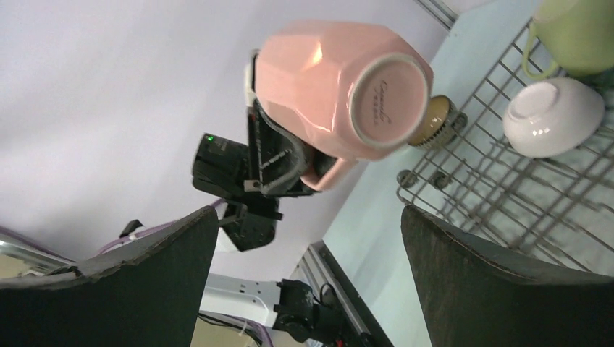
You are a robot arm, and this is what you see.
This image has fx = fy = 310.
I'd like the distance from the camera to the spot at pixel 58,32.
648 millimeters.

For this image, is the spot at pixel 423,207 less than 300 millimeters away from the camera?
No.

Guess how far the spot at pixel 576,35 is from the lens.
372 millimeters.

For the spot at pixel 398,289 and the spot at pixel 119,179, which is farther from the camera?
The spot at pixel 119,179.

